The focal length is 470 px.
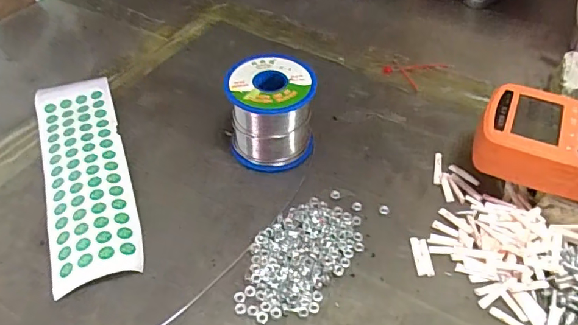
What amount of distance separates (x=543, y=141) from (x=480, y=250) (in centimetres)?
7.9

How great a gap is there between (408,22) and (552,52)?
0.15m

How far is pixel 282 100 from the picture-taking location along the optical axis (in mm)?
325

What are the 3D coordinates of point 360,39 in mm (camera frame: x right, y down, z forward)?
(74, -129, 490)

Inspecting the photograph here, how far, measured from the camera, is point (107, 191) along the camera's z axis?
1.090 feet

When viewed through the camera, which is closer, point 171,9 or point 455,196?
point 455,196

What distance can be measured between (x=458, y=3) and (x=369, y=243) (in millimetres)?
364

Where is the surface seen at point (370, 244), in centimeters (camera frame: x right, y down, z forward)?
(5.5, 5.6, 31.7)

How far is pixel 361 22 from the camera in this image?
0.52 meters

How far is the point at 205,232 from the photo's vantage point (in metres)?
0.32

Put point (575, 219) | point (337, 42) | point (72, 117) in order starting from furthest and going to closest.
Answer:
point (337, 42) → point (72, 117) → point (575, 219)

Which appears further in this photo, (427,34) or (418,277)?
(427,34)

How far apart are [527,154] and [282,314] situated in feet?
0.59

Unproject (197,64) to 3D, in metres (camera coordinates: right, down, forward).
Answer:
(-0.088, -0.094, 0.450)

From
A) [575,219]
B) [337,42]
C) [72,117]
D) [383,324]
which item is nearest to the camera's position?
[383,324]

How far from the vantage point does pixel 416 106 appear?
0.41 m

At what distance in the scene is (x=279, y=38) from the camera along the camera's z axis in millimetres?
481

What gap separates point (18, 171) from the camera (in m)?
0.36

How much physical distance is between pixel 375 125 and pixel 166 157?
0.572 feet

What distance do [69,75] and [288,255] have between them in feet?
0.97

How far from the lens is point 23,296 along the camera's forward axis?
0.939ft

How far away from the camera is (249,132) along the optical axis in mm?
355

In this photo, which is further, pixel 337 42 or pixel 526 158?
pixel 337 42
